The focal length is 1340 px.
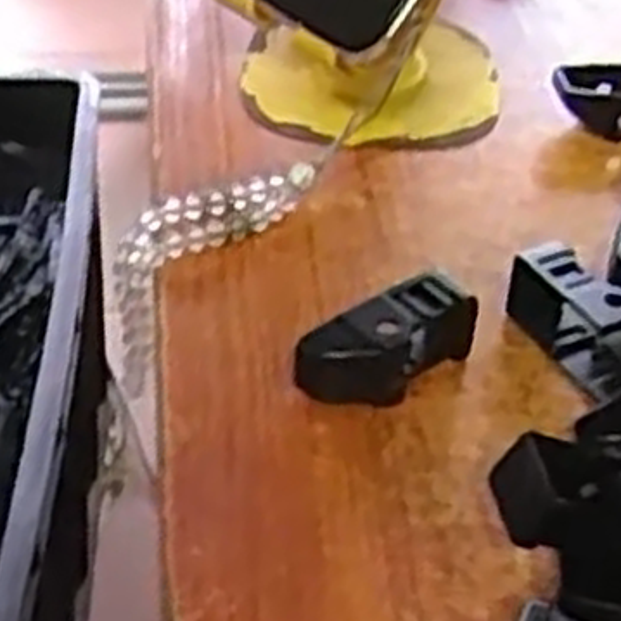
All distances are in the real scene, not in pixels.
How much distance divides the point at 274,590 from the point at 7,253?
0.653 meters

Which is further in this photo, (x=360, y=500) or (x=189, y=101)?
(x=189, y=101)

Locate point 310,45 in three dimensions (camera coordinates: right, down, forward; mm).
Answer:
(0, -87, 438)

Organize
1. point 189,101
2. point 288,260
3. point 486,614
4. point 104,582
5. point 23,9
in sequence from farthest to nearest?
1. point 23,9
2. point 104,582
3. point 189,101
4. point 288,260
5. point 486,614

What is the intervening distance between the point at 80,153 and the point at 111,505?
297mm

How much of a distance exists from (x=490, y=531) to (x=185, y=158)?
179 millimetres

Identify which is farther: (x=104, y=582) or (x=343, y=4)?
(x=104, y=582)

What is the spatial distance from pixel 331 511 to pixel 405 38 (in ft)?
0.536

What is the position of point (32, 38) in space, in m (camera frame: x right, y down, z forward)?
(-0.355, -0.346, 1.671)

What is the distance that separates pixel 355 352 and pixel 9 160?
72.6 cm

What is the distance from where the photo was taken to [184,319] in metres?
0.379

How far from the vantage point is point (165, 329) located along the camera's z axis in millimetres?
382

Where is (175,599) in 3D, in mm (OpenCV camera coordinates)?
(-31, 66, 312)

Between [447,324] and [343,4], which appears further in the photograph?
[343,4]

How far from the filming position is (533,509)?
0.309 meters

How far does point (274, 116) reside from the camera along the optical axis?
1.524ft

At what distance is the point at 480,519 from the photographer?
1.101 ft

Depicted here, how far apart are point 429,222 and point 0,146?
2.192 ft

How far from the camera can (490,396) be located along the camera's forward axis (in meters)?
0.369

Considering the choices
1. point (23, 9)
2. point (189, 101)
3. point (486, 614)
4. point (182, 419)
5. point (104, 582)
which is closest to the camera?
point (486, 614)

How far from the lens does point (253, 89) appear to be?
0.478 meters

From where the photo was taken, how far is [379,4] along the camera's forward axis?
42.1cm

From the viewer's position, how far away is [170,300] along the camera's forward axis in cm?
38.5
